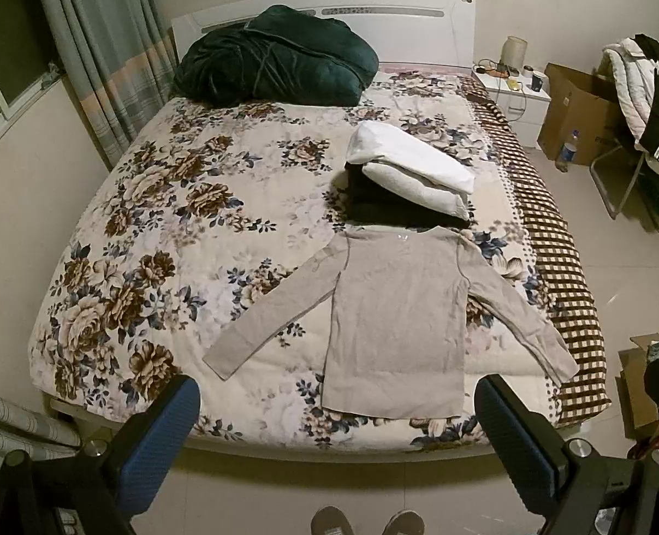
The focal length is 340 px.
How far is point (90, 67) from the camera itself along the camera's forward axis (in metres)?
1.07

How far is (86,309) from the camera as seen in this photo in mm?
843

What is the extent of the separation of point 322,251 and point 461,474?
2.893ft

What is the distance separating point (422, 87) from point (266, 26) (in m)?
0.84

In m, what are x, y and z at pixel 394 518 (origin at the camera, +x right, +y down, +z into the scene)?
(0.211, 0.823, 0.860)

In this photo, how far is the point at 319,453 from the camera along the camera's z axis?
704 mm

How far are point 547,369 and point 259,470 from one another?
0.95 m

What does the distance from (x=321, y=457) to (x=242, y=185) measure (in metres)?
0.86

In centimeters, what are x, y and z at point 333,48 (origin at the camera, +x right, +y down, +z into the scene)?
(1.7, -104.6, 135.6)

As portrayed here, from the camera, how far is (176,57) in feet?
5.75

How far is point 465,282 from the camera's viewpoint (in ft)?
2.63

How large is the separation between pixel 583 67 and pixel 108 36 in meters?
2.98

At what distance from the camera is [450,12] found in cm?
145.0

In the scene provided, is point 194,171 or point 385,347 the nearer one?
point 385,347

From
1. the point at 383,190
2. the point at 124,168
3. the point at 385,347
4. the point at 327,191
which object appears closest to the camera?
the point at 385,347

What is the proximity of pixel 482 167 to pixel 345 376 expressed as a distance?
0.85 meters

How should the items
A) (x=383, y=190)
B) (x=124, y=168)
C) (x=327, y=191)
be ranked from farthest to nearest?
(x=124, y=168)
(x=327, y=191)
(x=383, y=190)

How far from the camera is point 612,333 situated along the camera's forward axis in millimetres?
1146

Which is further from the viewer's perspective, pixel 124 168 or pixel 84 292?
pixel 124 168

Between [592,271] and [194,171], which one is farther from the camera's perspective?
[592,271]

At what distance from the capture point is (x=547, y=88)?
1.63 m

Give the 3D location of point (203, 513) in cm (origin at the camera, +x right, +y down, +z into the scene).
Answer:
(-45.5, 87.1, 89.1)

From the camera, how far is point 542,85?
157.3 centimetres
